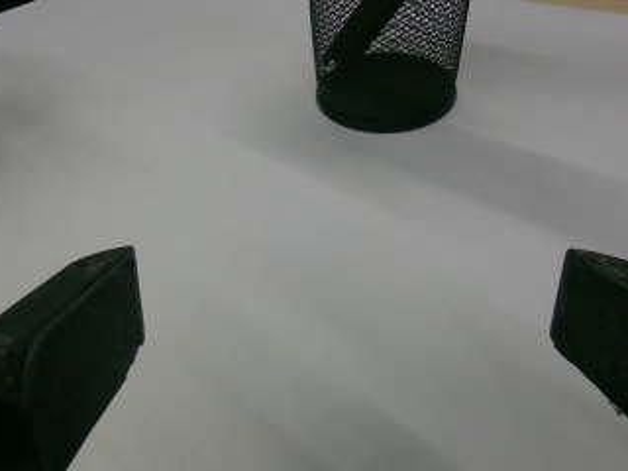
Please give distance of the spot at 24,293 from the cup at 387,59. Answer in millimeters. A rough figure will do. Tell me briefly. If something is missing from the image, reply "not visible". It's about 196mm.
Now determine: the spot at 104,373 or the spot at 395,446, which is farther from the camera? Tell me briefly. The spot at 395,446 lies farther out.
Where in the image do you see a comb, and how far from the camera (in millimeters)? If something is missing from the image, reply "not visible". not visible
